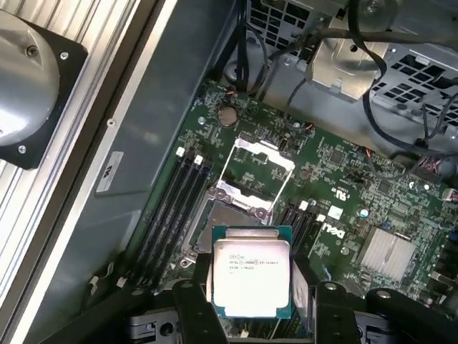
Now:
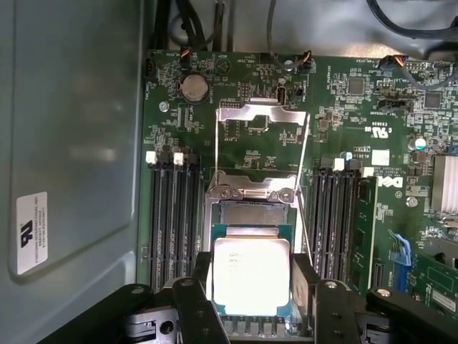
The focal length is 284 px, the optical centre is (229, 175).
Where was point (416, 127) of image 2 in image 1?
[367, 201]
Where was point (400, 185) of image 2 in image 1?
[341, 237]
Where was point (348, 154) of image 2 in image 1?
[313, 201]
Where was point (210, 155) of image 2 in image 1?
[220, 165]
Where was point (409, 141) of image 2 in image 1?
[358, 209]
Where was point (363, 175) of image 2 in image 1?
[317, 219]
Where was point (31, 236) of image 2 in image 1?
[108, 174]
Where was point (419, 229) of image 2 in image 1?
[343, 272]
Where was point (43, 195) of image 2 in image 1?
[121, 154]
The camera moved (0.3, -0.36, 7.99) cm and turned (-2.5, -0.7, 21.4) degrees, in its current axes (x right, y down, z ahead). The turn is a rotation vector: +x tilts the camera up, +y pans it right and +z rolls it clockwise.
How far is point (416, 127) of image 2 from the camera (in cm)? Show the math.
Same point in image 1: (367, 201)
Lens distortion: small
Without the rotation = (367, 201) rotated by (2.5, 0.7, -21.4) degrees = (369, 136)
Shift in x = 369 - 416 = -47 px
Pixels from centre = 369 - 229 = 140 px
Depth = (focal length * move right - pixels from centre * move ahead) / shift = (284 * 0.3 - 140 * 7.99) / (-47) = (85.2 - 1118.6) / (-47) = -1033.4 / (-47) = 22.0 cm
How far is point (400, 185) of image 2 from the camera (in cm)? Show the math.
Same point in image 1: (341, 237)
Lens distortion: small
Without the rotation = (341, 237) rotated by (2.5, 0.7, -21.4) degrees = (357, 179)
Shift in x = 357 - 400 = -43 px
Pixels from centre = 357 - 229 = 128 px
Depth = (focal length * move right - pixels from centre * move ahead) / shift = (284 * 0.3 - 128 * 7.99) / (-43) = (85.2 - 1022.72) / (-43) = -937.52 / (-43) = 21.8 cm
